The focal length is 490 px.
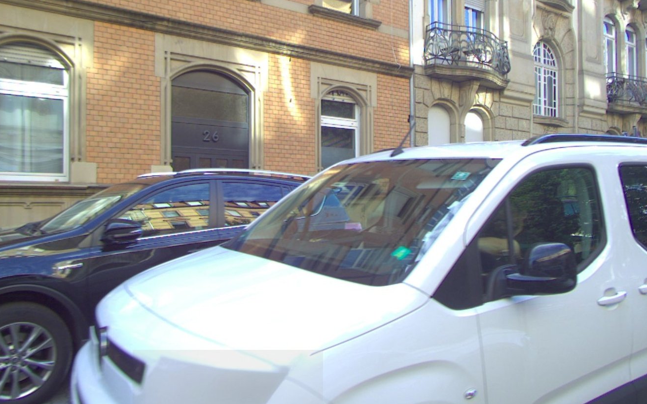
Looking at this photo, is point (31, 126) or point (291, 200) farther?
point (31, 126)

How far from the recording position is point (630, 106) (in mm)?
16081

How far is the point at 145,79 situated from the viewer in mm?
7425

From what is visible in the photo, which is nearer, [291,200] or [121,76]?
[291,200]

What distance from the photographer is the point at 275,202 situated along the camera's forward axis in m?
3.23

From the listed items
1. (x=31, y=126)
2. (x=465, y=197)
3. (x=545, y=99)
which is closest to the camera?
(x=465, y=197)

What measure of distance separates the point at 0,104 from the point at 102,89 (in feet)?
4.85

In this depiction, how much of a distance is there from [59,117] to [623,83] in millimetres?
16823

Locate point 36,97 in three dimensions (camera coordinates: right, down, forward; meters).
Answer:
(-4.42, -1.55, 7.11)

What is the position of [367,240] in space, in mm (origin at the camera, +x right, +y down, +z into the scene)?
(327, 282, 3725)

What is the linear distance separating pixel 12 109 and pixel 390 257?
6359mm

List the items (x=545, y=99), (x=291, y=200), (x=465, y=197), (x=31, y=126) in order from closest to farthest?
1. (x=465, y=197)
2. (x=291, y=200)
3. (x=31, y=126)
4. (x=545, y=99)

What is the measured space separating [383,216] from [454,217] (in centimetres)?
179

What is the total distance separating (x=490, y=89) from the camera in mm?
12614

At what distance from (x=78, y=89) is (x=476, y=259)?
6.35 metres

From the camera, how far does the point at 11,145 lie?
6.88m

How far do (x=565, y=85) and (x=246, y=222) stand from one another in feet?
47.0

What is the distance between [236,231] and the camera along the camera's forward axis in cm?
304

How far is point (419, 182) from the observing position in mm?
2637

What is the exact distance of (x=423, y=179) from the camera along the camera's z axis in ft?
8.72

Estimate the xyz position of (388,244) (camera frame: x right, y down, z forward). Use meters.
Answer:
(0.47, 0.30, 3.65)

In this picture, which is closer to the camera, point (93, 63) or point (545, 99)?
point (93, 63)

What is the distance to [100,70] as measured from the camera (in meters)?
7.07
